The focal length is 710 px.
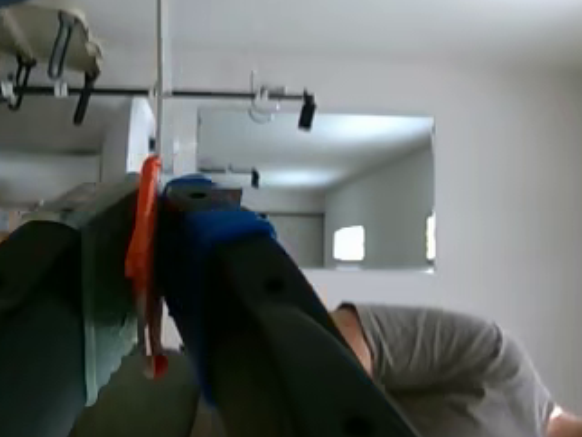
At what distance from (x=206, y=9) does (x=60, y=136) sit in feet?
2.30

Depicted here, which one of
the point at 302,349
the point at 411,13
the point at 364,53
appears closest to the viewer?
the point at 302,349

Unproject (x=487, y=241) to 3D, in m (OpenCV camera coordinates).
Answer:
(0.685, 0.076, 2.576)

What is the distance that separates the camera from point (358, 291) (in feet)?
8.38

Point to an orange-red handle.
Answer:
(149, 246)

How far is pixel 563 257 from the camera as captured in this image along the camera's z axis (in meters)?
2.58

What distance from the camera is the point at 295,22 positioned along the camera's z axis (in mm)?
2270

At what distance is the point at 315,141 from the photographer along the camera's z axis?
277.3 centimetres

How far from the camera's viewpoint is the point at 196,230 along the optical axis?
0.338ft

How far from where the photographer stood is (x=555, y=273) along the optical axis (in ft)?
8.45

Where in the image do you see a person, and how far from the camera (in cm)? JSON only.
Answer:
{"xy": [456, 381], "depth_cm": 91.4}

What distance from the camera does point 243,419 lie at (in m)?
0.09

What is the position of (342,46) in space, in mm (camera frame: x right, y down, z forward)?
(176, -602, 2462)

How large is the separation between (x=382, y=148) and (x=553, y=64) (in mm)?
680

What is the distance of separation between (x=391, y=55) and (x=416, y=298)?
2.847 feet

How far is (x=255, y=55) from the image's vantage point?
8.400ft

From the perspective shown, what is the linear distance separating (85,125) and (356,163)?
1.12m

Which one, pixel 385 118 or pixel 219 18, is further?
pixel 385 118

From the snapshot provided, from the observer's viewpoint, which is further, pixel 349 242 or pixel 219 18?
pixel 349 242
